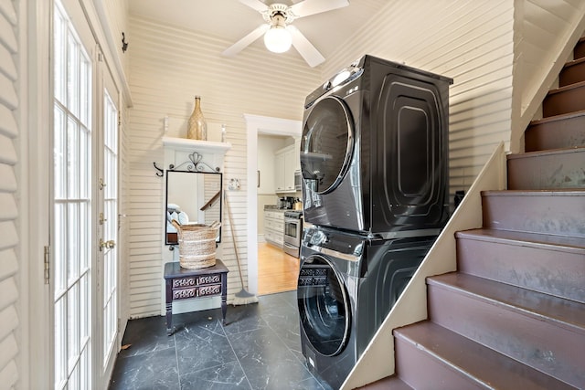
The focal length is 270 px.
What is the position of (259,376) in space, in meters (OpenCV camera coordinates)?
(-0.24, 1.28, 1.88)

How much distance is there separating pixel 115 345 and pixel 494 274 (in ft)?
8.39

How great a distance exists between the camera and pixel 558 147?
164cm

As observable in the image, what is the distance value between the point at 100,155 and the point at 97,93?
13.4 inches

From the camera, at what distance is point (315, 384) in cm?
181

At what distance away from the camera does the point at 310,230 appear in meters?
1.95

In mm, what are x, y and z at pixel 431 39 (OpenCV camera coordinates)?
(1153, -1285, 2205)

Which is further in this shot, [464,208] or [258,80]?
[258,80]

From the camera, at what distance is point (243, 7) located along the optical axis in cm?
262

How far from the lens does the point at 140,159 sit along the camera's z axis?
9.12 feet

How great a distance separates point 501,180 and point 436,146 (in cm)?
42

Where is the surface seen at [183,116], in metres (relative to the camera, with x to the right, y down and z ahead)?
(-1.20, -0.87, 2.94)

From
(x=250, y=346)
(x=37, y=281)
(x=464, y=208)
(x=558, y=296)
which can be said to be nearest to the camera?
(x=37, y=281)

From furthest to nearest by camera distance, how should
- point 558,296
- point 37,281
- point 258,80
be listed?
point 258,80 → point 558,296 → point 37,281

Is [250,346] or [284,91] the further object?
[284,91]

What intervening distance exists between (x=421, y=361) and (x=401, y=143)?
3.64 ft

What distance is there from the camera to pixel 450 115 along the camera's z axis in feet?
6.83

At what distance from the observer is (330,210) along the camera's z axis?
1723mm

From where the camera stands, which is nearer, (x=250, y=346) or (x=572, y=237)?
(x=572, y=237)

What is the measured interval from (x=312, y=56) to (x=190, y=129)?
4.83 feet

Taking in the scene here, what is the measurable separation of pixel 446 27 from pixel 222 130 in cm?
230

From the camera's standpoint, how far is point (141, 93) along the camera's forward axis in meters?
2.77

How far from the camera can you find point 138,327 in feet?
8.39
